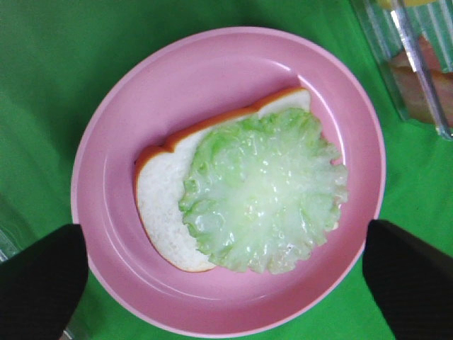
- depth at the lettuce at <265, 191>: 24 cm.
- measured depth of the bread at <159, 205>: 23 cm.
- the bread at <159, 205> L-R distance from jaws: 4 cm to the left.
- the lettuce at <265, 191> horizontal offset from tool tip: 3 cm to the right.
